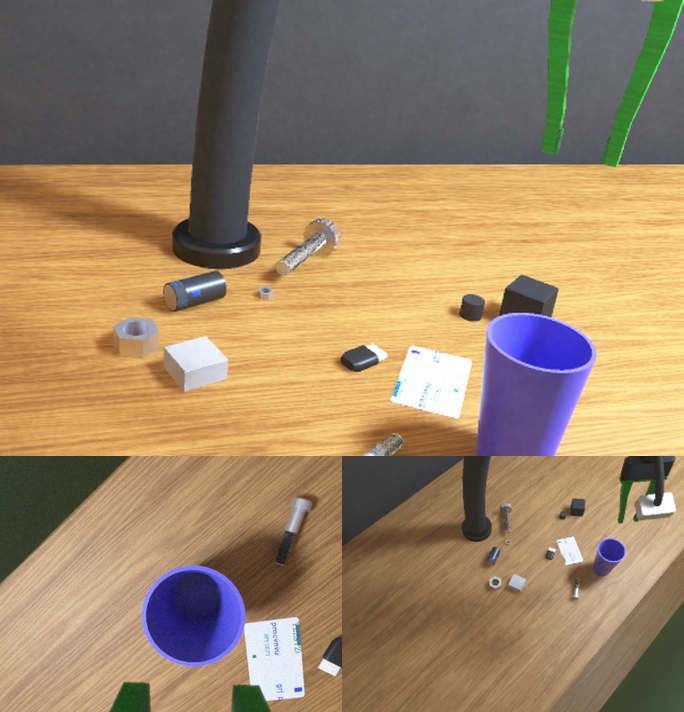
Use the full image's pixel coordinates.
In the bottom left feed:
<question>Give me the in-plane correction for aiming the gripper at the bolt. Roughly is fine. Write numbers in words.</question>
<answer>Nine centimetres right, two centimetres up</answer>
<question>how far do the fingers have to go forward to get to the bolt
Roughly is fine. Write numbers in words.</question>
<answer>Twenty-two centimetres</answer>
